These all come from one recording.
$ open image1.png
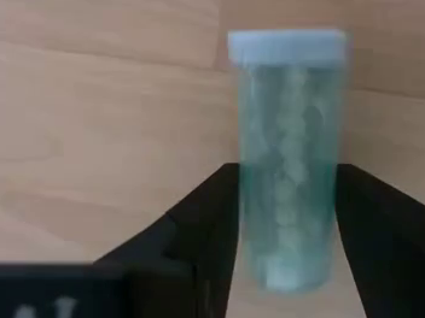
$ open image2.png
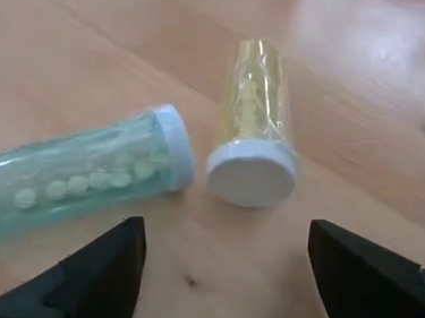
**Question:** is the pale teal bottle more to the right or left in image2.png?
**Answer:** left

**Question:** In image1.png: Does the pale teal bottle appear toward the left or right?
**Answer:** right

